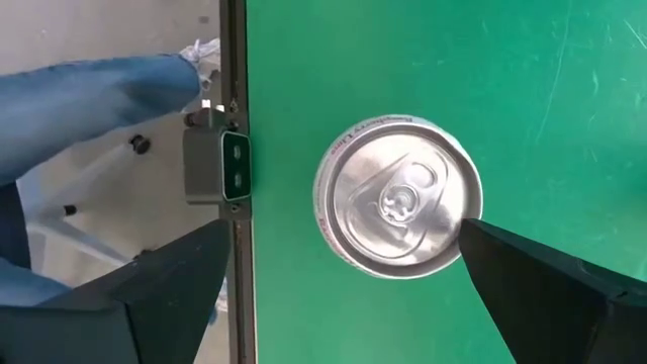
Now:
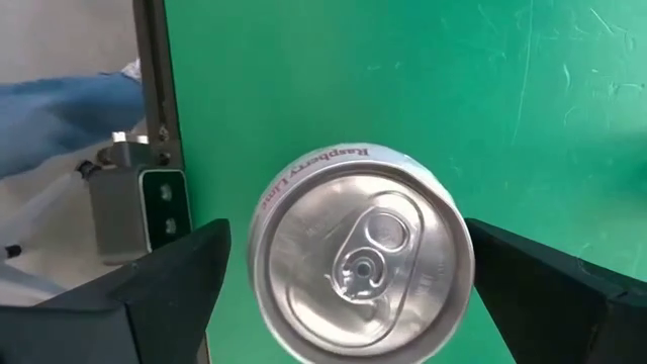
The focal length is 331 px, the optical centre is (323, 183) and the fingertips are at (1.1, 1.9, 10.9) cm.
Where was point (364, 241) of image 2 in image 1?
[403, 180]
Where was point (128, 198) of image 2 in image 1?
[212, 152]
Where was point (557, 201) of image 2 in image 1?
[573, 195]
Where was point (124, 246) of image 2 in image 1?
[207, 190]
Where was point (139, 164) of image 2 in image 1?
[221, 126]
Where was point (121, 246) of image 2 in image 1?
[204, 190]
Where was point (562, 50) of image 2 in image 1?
[594, 58]
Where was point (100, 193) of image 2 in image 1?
[189, 147]
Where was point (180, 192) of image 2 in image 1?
[246, 154]
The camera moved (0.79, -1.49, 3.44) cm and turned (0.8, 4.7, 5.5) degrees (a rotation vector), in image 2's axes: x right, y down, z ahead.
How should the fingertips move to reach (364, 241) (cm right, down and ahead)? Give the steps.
Match in image 1: (403, 180)
Lens distortion: small
Corrected for the turn = (403, 180) rotated by (-0.8, -4.7, -5.5) degrees = (374, 178)
Parallax in y = 178 - 241 = -63 px
Pixels from centre = 178 - 183 = -5 px
Depth = (focal length · move down - pixels from centre · move ahead) / parallax = (331 · (-1.49) - (-5) · 3.44) / (-63) = (-493.19 - (-17.2)) / (-63) = -475.99 / (-63) = 7.6 cm
Right of the camera = (x - centre x) · depth / focal length = (364 - 323) · 7.6 / 331 = 0.9 cm
Down from the camera = (y - centre y) · depth / focal length = (241 - 183) · 7.6 / 331 = 1.3 cm
From the fingertips = (right, down, depth) - fingertips = (0.9, 1.3, 7.6) - (1.1, 1.9, 10.9) = (-0.2, -0.6, -3.3) cm
Between the fingers? maybe
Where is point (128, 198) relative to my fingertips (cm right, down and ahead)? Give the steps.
Match in image 1: (212, 152)
Lens distortion: small
Corrected for the turn = (212, 152) rotated by (-0.8, -4.7, -5.5) degrees = (179, 168)
Parallax in x = 179 - 128 = 51 px
Pixels from centre = 179 - 323 = -144 px
Depth = (focal length · move right - pixels from centre · move ahead) / parallax = (331 · 0.79 - (-144) · 3.44) / 51 = (261.49 - (-495.36)) / 51 = 756.85 / 51 = 14.8 cm
Right of the camera = (x - centre x) · depth / focal length = (128 - 323) · 14.8 / 331 = -8.7 cm
Down from the camera = (y - centre y) · depth / focal length = (198 - 183) · 14.8 / 331 = 0.7 cm
From the fingertips = (right, down, depth) - fingertips = (-8.7, 0.7, 14.8) - (1.1, 1.9, 10.9) = (-9.8, -1.2, 3.9) cm
Between the fingers? no
